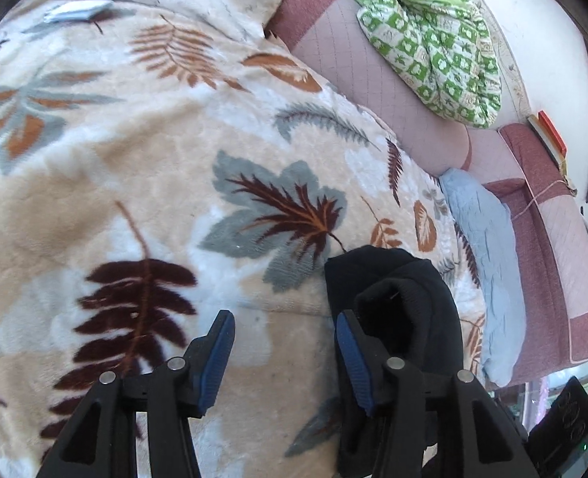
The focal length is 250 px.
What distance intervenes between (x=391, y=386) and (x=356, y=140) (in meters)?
0.367

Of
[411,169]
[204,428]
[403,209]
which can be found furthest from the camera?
[411,169]

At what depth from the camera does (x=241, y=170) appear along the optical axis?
186mm

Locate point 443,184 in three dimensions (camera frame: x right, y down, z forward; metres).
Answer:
(0.460, -0.171, 0.638)

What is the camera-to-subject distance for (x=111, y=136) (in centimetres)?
11.1

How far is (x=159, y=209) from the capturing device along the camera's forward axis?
0.430 ft

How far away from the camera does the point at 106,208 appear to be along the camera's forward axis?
106 millimetres

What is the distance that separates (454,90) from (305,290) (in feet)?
1.683

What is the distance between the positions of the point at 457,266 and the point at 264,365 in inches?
21.77

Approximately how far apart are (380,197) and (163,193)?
291mm

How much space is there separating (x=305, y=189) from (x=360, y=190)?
0.105 meters

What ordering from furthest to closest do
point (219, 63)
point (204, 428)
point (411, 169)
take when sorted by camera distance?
point (411, 169), point (219, 63), point (204, 428)

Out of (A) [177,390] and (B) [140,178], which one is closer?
(A) [177,390]

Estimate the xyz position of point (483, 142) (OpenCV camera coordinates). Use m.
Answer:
(0.783, -0.408, 0.726)

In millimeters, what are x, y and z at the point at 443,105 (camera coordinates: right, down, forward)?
(345, -309, 424)

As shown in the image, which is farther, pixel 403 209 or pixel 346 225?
pixel 403 209

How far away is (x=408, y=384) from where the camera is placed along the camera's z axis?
62 millimetres

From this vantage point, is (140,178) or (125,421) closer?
(125,421)

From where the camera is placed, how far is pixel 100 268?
0.094 meters

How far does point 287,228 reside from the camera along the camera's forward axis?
0.194 m

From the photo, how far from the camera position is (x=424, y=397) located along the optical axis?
5.5cm

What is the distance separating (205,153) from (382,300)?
167 mm

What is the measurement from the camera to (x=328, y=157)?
0.284 m
